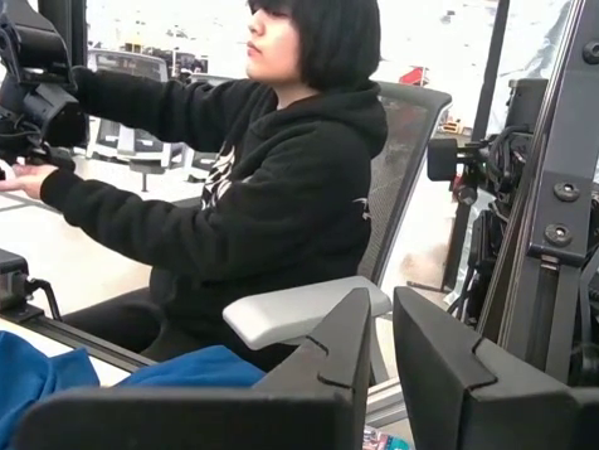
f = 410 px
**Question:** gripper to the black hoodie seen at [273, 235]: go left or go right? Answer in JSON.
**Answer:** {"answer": "left"}

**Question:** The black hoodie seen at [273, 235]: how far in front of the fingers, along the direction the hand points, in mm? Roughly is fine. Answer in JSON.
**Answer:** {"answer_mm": 362}

